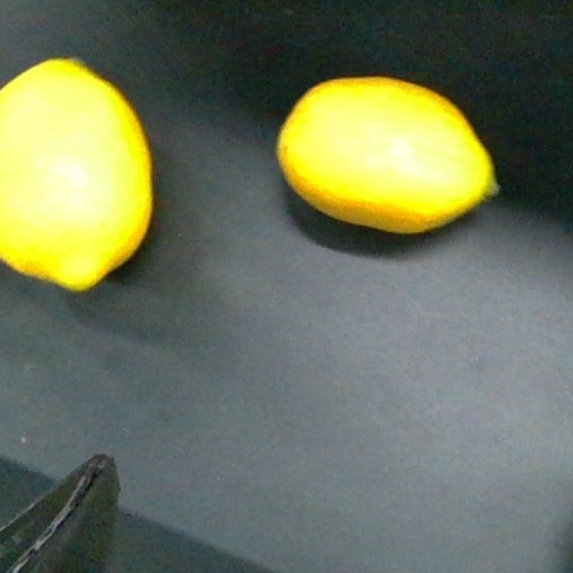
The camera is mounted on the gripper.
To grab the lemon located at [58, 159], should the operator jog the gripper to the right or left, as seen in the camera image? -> Left
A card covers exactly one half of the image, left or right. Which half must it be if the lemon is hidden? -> Left
